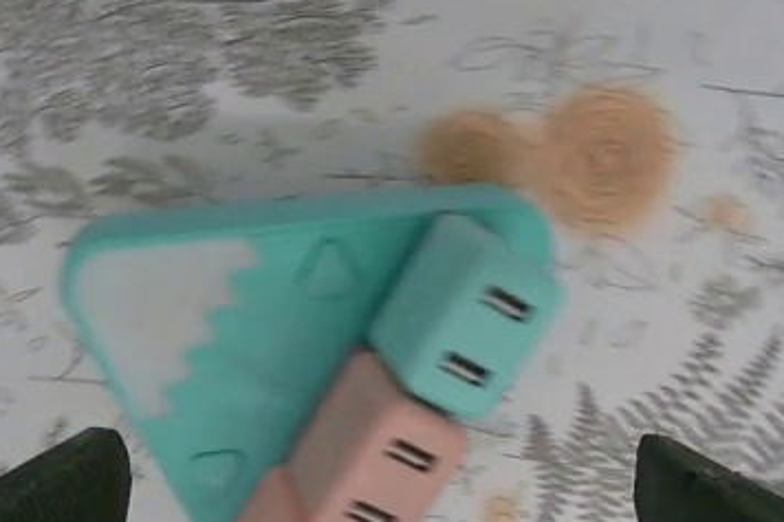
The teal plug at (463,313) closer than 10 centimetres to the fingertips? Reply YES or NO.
YES.
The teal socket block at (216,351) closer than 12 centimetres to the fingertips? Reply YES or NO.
YES.
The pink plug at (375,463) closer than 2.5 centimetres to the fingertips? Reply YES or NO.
NO.
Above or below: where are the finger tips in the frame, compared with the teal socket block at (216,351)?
Below.
